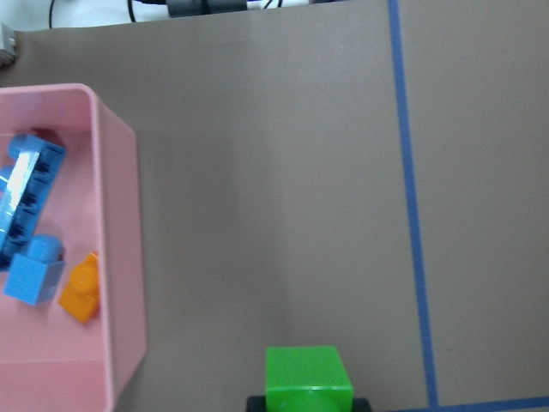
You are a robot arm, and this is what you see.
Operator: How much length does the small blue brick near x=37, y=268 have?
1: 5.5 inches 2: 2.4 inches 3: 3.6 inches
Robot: 2: 2.4 inches
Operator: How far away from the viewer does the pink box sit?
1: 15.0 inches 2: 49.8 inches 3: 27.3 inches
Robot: 1: 15.0 inches
